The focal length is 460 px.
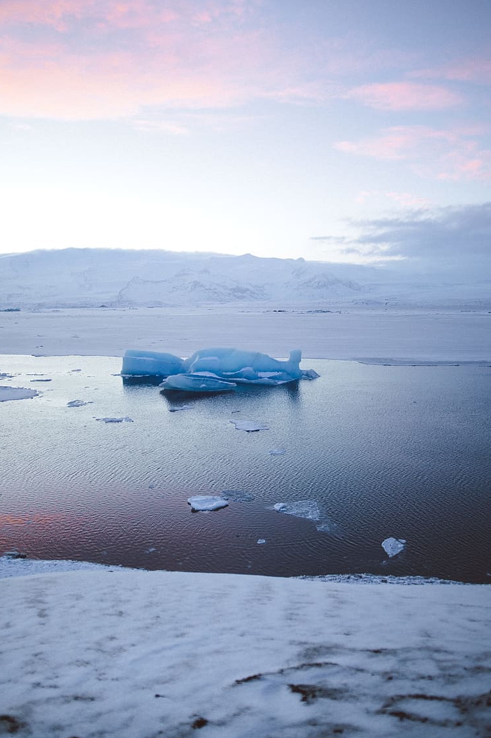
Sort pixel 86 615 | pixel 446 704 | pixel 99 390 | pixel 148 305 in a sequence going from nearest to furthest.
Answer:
pixel 446 704
pixel 86 615
pixel 99 390
pixel 148 305

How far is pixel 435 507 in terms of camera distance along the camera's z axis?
4673mm

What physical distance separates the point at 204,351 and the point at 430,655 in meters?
9.67

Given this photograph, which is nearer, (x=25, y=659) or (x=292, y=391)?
(x=25, y=659)

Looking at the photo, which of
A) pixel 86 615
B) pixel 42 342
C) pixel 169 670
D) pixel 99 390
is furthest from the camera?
pixel 42 342

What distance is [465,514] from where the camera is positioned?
453 centimetres

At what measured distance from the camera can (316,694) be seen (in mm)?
1793

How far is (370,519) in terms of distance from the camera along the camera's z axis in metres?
4.40

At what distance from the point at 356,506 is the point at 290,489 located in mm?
732

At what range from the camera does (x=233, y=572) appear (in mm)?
3529

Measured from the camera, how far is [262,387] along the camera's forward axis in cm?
1103

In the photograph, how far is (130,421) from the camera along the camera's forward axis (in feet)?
25.0

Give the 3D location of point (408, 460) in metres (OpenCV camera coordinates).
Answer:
(2.04, 1.15, 5.93)

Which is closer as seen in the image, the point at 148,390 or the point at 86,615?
the point at 86,615

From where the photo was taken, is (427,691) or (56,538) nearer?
(427,691)

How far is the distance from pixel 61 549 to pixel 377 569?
8.31 feet

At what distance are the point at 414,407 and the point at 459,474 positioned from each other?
3210 millimetres

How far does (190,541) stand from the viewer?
399cm

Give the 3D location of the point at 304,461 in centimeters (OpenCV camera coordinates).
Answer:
(73, 117, 587)

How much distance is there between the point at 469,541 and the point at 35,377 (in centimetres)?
1023

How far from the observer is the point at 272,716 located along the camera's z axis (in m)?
1.70

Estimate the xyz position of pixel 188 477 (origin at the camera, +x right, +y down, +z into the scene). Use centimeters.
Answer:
(-67, 126, 537)

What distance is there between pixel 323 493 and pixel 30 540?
2863 millimetres
